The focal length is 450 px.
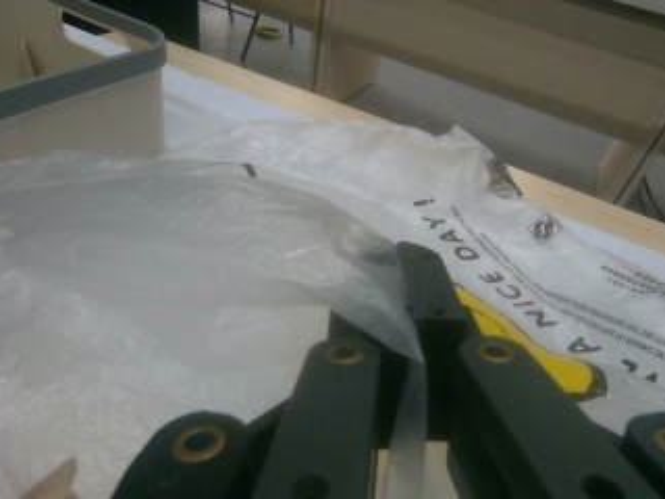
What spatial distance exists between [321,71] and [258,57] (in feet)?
2.164

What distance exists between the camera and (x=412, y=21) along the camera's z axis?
1.497 metres

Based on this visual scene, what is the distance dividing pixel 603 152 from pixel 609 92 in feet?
2.809

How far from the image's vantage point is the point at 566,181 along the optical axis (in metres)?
1.814

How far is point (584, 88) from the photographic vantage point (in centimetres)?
134.1

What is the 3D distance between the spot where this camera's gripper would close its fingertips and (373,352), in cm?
4.2

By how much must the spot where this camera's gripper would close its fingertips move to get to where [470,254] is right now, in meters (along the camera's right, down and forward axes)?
(0.074, -0.003, 0.174)

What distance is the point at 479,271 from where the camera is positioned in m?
0.277

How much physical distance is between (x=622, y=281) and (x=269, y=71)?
2126mm

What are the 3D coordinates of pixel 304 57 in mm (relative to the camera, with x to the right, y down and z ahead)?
(-141, -990, 2333)

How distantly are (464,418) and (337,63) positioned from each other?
1921 mm

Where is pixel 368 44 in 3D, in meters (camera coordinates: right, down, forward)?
(0.133, -0.739, 1.623)

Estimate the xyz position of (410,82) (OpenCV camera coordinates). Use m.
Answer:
(0.406, -0.866, 2.319)

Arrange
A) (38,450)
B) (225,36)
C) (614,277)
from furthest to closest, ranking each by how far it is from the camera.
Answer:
(225,36) > (614,277) > (38,450)

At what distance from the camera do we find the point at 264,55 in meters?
2.283

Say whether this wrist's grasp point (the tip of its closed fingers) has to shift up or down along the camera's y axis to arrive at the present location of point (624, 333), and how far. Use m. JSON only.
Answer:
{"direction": "down", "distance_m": 0.036}

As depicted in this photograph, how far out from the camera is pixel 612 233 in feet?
1.310

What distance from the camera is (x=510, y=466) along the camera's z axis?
0.052 metres

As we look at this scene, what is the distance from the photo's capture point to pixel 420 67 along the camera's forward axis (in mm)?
1580

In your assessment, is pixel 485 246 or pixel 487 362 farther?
pixel 485 246

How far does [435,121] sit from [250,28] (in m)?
1.199

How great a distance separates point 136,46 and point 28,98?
0.404 ft

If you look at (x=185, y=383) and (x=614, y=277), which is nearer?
(x=185, y=383)

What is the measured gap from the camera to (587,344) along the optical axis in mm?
230

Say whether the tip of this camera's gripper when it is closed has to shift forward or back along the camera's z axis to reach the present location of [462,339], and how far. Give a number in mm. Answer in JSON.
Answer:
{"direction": "back", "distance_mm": 36}

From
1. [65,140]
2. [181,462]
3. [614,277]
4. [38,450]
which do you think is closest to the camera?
[181,462]

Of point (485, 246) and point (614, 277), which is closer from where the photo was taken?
point (614, 277)
